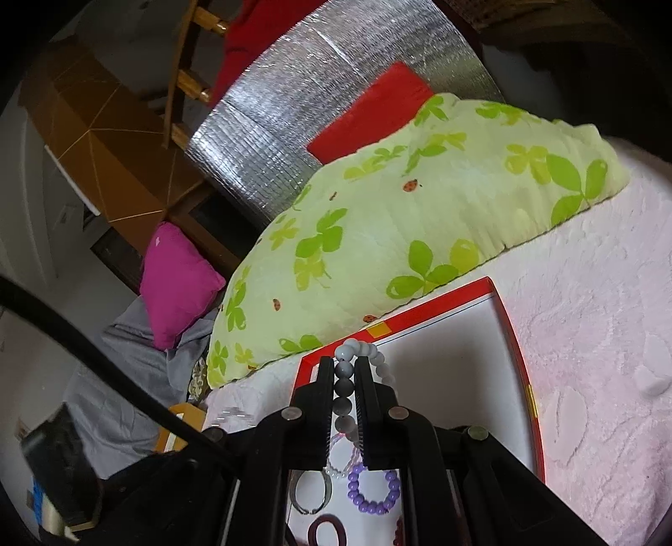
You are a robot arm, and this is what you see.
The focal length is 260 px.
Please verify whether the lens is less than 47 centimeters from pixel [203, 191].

no

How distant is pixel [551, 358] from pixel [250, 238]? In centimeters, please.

104.9 centimeters

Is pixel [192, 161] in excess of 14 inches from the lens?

yes

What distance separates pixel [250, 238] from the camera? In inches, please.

39.5 inches

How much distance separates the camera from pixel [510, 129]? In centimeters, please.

23.7 centimeters

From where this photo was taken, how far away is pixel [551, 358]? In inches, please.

6.2 inches

